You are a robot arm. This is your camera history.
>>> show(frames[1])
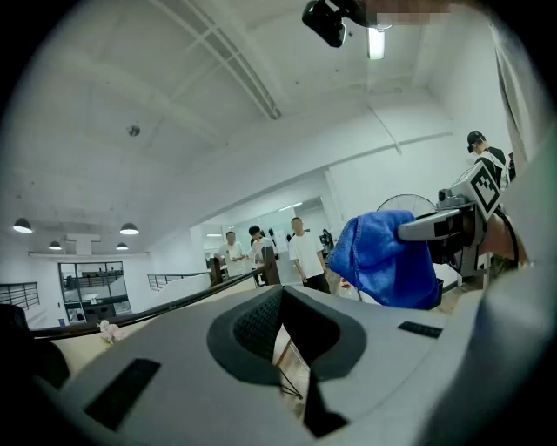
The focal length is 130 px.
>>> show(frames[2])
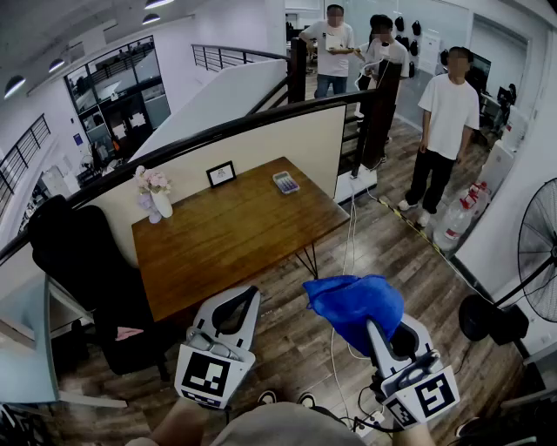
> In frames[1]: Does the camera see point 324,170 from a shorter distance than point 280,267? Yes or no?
Yes
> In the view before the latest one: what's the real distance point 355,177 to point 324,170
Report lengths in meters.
0.45 m
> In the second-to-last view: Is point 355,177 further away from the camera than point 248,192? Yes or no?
No
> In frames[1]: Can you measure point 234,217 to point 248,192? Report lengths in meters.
2.77 m
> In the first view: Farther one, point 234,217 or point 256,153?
Point 234,217
